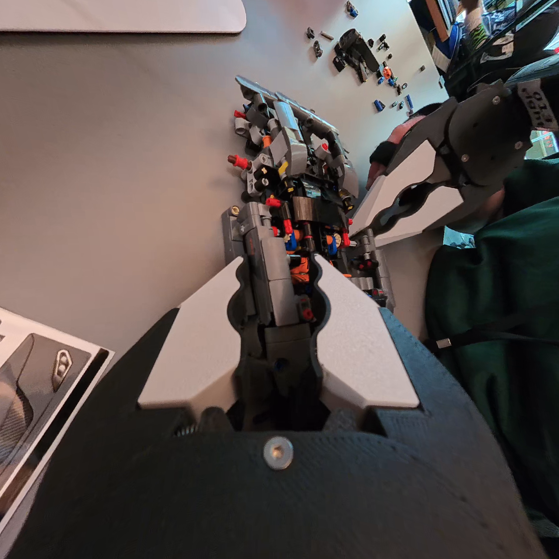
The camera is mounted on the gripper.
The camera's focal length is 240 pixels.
the surface at (410, 38) camera distance (centimetres):
53
the surface at (176, 205) camera distance (centimetres):
15
the surface at (33, 47) camera distance (centimetres):
12
the surface at (155, 189) camera distance (centimetres):
14
the surface at (376, 201) camera distance (centimetres):
21
